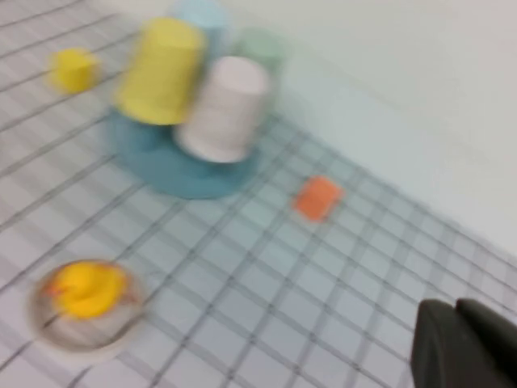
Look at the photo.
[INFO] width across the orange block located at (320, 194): 39 millimeters
